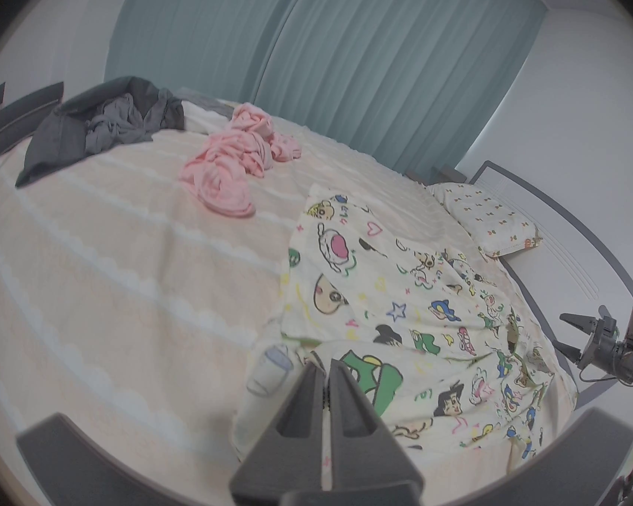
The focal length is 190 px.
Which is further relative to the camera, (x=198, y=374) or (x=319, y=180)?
(x=319, y=180)

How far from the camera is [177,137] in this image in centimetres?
34.9

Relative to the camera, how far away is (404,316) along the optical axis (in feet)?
0.653

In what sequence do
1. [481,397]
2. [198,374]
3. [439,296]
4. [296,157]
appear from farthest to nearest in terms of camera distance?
1. [296,157]
2. [439,296]
3. [481,397]
4. [198,374]

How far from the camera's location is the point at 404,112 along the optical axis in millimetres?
1134

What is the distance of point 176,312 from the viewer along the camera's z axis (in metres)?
0.123

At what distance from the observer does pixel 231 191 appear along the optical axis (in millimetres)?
246

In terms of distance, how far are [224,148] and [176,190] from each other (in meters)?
0.109

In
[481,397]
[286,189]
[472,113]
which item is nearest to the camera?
[481,397]

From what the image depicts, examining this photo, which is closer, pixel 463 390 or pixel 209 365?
pixel 209 365

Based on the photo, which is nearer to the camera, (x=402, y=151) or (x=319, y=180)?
(x=319, y=180)

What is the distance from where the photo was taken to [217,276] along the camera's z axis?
0.527ft

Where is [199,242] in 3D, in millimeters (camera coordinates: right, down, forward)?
(-119, -12, 180)

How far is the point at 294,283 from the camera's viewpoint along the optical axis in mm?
170

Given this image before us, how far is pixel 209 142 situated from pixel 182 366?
354 millimetres

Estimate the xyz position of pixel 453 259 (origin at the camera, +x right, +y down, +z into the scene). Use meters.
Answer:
(0.300, 0.011, 0.367)

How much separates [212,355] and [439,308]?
273 millimetres

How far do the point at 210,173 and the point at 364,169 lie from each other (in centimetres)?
65.0

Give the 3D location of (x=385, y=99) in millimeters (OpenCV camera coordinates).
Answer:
(463, -1077, 1090)

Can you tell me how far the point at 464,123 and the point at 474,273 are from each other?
1.578 m

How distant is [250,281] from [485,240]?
3.119 ft

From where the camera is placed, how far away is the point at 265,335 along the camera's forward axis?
0.130m

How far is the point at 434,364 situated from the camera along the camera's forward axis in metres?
0.140
